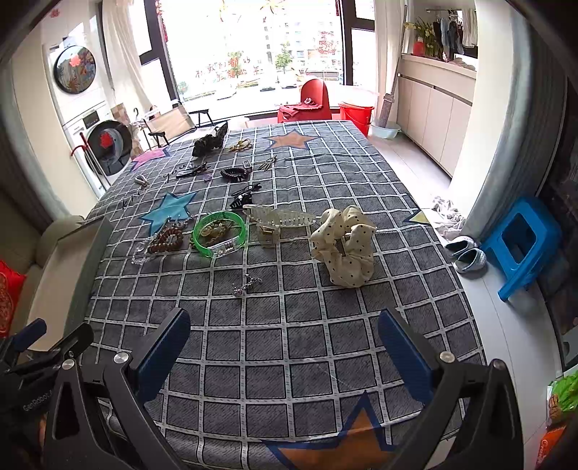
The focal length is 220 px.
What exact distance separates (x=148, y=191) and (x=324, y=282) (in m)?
0.44

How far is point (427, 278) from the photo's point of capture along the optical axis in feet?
0.74

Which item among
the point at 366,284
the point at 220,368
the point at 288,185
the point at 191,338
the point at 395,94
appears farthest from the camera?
the point at 395,94

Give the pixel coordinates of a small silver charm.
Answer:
(239,291)

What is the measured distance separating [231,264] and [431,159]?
6.391 feet

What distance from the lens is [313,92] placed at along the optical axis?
4.988 ft

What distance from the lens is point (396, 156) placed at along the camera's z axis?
152.0 cm

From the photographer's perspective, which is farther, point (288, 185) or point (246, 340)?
point (288, 185)

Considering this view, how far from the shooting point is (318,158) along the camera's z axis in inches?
17.01

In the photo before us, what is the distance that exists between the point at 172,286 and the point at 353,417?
25.8 centimetres

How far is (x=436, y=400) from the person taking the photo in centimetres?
4.2

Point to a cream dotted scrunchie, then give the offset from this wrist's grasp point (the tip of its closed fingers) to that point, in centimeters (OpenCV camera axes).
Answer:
(343,242), offset (6.8, -4.2, 11.9)

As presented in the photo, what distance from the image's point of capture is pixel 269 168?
42.6 cm

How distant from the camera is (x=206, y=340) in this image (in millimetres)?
214

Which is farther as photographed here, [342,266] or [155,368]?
[342,266]

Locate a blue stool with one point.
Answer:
(520, 242)

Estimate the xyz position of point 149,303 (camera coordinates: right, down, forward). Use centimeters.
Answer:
(-17.5, 7.4, 24.7)

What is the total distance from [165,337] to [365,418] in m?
0.18

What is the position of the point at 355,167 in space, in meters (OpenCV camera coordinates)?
(0.143, -0.156, 0.402)

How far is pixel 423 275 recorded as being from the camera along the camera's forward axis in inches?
9.11
